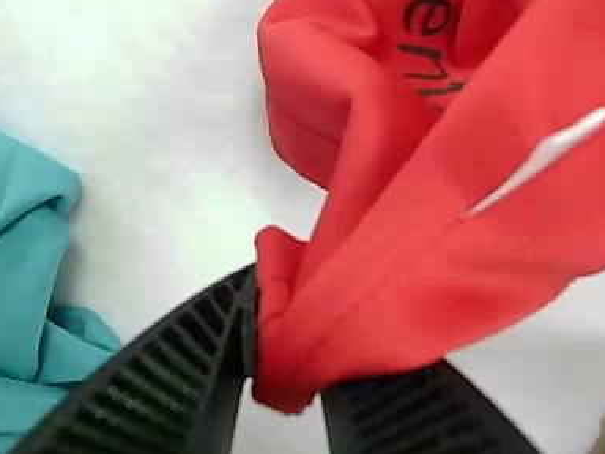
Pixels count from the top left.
[INFO] lens-to-spot at pixel [107, 412] distance (mm): 96
[INFO] lens-to-spot at pixel [366, 391] distance (mm): 106
[INFO] sensor-to-spot at pixel [378, 439] distance (mm): 97
[INFO] line length the spot at pixel [107, 412] to the spot at pixel [186, 98] (mm): 141
[INFO] the spot at pixel [137, 235] vs the spot at pixel [501, 451] farther: spot at pixel [137, 235]
[INFO] the spot at pixel [112, 112] camera depth (mm): 229
[INFO] the spot at pixel [186, 98] range from camera (mm): 222
[INFO] the spot at pixel [137, 235] → the spot at pixel [112, 112] length (mm): 42
